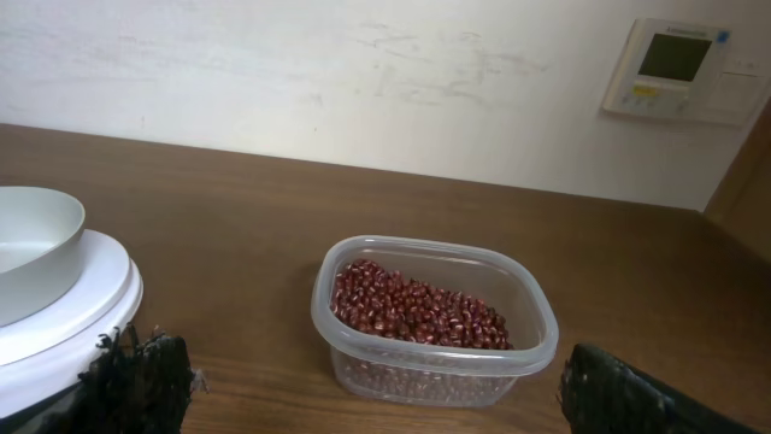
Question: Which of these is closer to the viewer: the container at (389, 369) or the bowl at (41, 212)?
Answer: Looks like the container.

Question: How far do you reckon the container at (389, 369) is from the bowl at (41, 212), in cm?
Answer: The distance is about 29 cm.

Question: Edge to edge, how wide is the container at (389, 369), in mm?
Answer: roughly 152 mm

